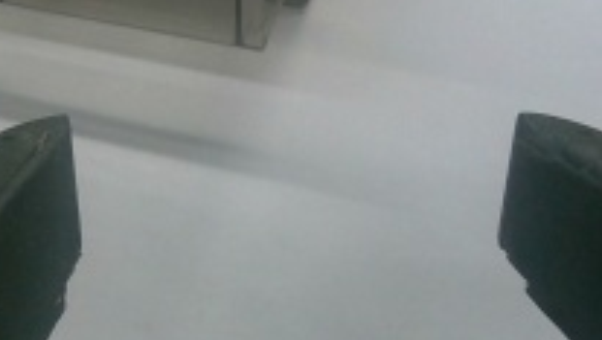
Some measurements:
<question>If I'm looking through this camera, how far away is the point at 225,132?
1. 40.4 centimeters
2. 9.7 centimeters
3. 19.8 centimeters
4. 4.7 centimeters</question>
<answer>3</answer>
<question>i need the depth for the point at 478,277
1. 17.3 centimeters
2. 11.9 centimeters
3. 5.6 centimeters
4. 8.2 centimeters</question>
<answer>1</answer>
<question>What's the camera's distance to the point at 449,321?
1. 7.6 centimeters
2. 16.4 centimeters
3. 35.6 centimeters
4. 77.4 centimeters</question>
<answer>2</answer>
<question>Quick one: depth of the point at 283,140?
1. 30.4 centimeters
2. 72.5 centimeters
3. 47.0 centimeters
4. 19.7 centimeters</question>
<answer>4</answer>
